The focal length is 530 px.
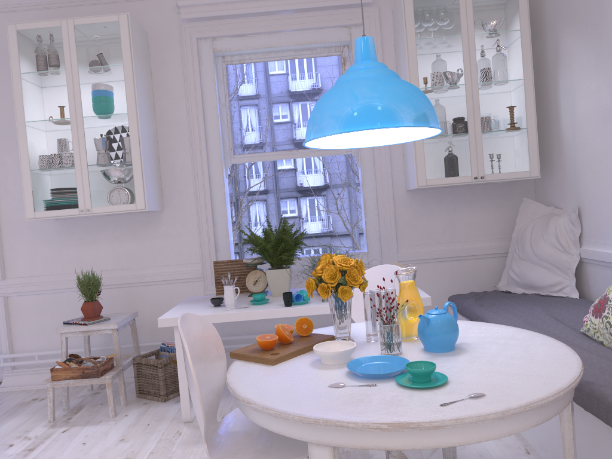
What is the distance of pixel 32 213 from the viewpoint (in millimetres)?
3539

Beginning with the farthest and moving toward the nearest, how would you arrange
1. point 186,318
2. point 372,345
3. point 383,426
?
point 372,345 > point 186,318 > point 383,426

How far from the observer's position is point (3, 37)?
390cm

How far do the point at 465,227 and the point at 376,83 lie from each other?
2.22 m

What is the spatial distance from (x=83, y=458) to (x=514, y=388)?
7.27 ft

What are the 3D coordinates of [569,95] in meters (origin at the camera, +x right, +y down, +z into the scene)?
(1.63, -0.83, 3.28)

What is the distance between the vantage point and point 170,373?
136 inches

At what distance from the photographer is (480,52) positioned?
11.4 feet

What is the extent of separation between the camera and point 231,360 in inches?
155

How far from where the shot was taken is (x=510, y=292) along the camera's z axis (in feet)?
11.8

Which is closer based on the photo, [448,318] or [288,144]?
[448,318]

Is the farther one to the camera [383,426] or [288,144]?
[288,144]

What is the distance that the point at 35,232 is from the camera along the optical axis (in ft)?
12.9

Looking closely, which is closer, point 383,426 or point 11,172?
point 383,426

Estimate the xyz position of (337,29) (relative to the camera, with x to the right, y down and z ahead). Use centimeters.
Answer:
(24, -147, 390)

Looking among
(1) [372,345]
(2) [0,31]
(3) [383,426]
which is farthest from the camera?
(2) [0,31]

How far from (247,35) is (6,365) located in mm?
3014

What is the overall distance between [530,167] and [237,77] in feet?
7.23

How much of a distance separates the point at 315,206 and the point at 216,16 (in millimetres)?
3685

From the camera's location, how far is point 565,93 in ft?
10.9

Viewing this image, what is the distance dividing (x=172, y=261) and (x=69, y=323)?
2.69ft

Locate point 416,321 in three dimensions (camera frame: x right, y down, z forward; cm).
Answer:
(41, 34, 198)

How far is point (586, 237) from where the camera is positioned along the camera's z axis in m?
3.22
